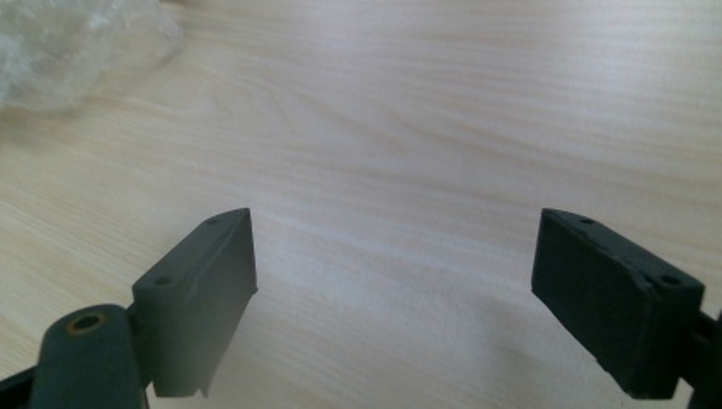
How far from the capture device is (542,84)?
18.2 cm

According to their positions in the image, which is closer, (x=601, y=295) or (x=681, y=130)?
(x=601, y=295)

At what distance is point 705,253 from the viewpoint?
13.1cm

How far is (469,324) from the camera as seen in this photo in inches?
5.12

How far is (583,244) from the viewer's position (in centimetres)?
8.1

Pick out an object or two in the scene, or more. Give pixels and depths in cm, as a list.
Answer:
- bag (68, 41): 19.4 cm

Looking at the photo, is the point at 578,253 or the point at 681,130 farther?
the point at 681,130

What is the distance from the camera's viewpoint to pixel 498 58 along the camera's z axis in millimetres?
196

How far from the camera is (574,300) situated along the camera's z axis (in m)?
0.084

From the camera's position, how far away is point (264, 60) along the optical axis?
0.728 ft

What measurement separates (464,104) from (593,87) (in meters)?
0.062

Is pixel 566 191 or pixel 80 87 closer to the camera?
pixel 566 191

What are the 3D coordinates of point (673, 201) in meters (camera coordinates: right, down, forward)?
(0.122, -0.001, 0.143)

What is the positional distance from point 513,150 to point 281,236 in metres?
0.109

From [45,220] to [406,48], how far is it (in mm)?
208

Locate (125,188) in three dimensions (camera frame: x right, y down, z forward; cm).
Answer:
(-11.8, -0.8, 18.5)

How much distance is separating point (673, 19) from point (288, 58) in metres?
0.209

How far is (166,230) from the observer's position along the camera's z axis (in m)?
0.168
